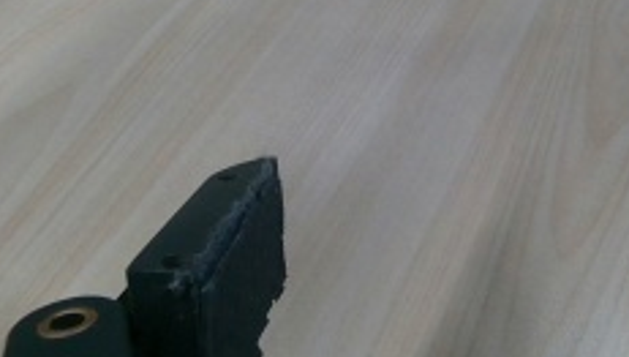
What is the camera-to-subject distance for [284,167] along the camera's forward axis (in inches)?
7.48

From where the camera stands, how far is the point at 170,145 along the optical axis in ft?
0.652

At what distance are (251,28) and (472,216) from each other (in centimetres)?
10.8

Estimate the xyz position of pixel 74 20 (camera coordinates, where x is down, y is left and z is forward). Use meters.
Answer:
(-0.058, 0.087, 0.233)

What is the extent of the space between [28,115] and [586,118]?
0.185 metres

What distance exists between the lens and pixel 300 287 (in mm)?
169

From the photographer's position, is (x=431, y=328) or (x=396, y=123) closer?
(x=431, y=328)

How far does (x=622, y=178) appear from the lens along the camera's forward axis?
0.173 metres

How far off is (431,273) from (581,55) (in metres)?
0.100

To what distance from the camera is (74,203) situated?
192mm

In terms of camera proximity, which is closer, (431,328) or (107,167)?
(431,328)

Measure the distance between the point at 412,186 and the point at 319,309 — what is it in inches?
1.82

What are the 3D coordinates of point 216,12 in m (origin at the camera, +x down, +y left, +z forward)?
(-0.062, 0.036, 0.228)

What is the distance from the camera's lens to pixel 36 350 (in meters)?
0.070

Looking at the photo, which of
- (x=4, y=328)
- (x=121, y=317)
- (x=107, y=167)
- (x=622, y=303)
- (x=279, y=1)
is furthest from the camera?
(x=279, y=1)

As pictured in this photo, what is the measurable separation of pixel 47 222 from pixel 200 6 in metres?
0.094

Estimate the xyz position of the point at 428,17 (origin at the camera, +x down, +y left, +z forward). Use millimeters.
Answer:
(-60, -43, 216)

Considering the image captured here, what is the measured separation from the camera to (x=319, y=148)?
0.192m

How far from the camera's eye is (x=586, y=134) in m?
0.182

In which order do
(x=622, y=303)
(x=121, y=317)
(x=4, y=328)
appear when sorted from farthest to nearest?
(x=4, y=328), (x=622, y=303), (x=121, y=317)

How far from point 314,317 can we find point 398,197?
44 mm

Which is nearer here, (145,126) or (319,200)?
(319,200)

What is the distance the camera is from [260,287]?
0.093m
